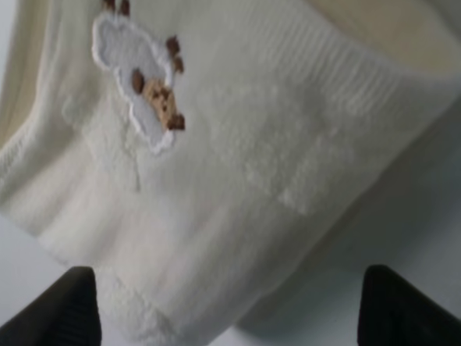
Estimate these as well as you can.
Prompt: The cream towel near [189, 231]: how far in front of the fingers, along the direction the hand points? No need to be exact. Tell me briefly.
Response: 3 centimeters forward.

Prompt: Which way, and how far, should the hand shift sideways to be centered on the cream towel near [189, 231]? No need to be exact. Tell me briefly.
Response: Maybe 1 centimeter to the left.

